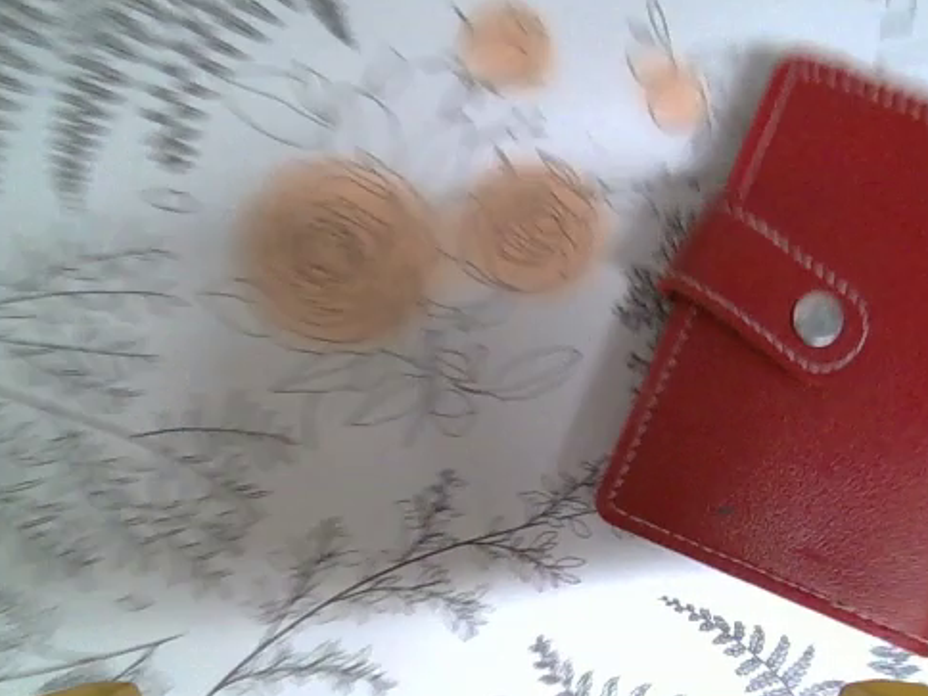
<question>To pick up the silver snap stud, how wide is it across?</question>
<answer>About 1.0 cm.</answer>
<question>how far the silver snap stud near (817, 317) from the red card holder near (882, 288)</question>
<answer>Somewhere around 1.5 cm.</answer>
